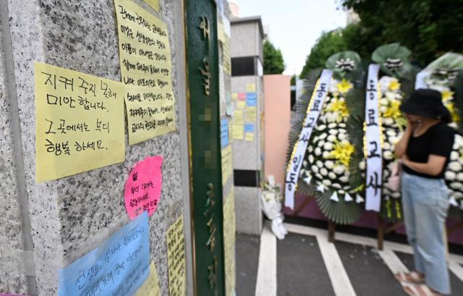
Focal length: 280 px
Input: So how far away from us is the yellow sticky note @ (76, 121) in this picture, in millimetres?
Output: 217 mm
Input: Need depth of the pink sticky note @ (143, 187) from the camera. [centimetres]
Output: 27 cm
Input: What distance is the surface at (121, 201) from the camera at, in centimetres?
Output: 25 cm
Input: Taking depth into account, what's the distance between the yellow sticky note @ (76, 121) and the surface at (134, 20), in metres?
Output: 0.11 m
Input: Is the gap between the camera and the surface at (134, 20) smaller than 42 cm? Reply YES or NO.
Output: YES
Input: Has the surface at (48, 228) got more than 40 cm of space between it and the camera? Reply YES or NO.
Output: NO
